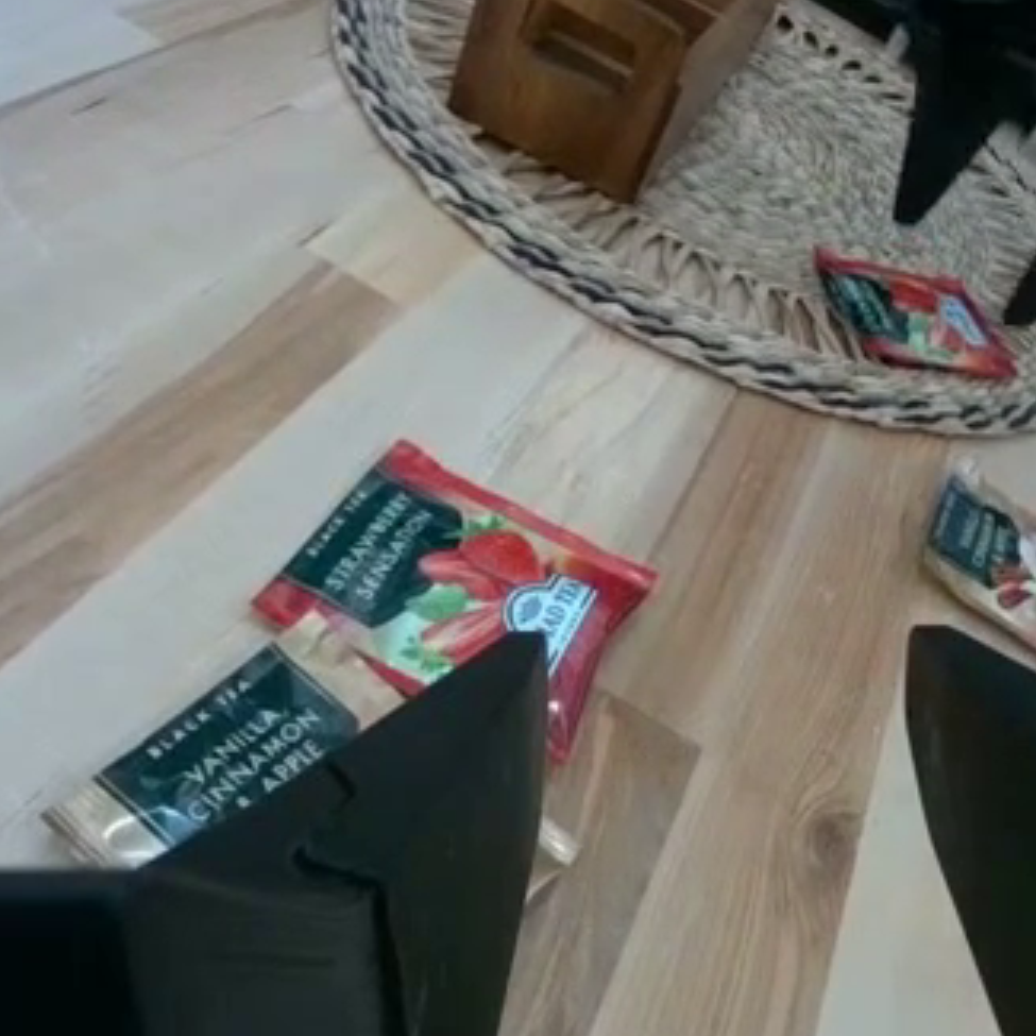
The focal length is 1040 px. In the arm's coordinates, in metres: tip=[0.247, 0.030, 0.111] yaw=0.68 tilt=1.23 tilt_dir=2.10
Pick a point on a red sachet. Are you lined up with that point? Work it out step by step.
Red sachet: at (431, 569)
Where the gripper would land if lowered vertically: below the image
Gap right in the image ≈ -0.020 m
Gap up in the image ≈ 0.105 m
Image right, in the arm's axes = (cos(yaw), sin(yaw)) = (cos(0.68), sin(0.68)) = (0.778, 0.629)
Image up, in the arm's axes = (-sin(yaw), cos(yaw)) = (-0.629, 0.778)
Move = gap right * image right + gap up * image up = -0.020 * (0.778, 0.629) + 0.105 * (-0.629, 0.778) = (-0.082, 0.069) m
Target = tip + move = (0.247, 0.030) + (-0.082, 0.069) = (0.165, 0.099) m
Distance to move = sqrt((-0.082)^2 + 0.069^2) = 0.107 m
Lined up (within 0.02 m)? 0.107 >= 0.02, so no
